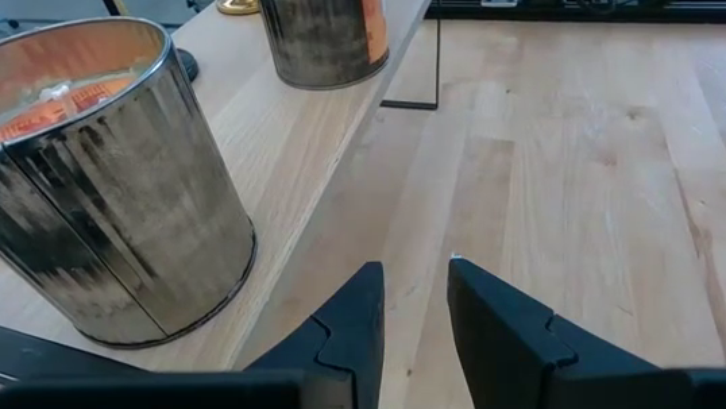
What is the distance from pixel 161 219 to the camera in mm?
126

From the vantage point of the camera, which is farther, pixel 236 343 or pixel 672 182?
pixel 672 182

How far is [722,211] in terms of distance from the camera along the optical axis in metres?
0.35

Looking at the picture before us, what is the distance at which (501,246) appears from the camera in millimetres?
349

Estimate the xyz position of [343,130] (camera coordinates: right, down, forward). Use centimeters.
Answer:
(-1.0, -4.0, 23.4)

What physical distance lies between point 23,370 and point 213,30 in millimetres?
300

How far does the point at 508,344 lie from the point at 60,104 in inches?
6.07

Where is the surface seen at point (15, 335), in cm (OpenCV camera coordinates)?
(-9.9, 3.7, 12.6)

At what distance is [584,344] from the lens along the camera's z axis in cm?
6.3

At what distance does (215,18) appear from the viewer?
1.216 feet

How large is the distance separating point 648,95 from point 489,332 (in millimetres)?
502

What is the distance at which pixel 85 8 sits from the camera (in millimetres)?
3202

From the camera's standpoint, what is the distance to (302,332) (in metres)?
0.07

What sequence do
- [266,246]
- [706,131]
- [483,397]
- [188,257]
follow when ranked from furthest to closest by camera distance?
[706,131] → [266,246] → [188,257] → [483,397]

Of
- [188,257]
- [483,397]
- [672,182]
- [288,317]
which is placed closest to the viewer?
[483,397]

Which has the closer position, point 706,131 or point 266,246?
point 266,246

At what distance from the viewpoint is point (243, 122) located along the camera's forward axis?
0.25 metres

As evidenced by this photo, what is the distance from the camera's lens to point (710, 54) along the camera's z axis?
504 mm

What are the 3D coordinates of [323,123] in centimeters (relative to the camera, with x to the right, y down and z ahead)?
(-2.2, -4.5, 24.1)

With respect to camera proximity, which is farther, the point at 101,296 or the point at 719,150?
the point at 719,150

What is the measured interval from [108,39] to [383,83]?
16.0 cm

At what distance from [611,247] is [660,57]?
32.0 centimetres

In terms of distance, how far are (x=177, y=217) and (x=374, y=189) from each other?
29.0 cm
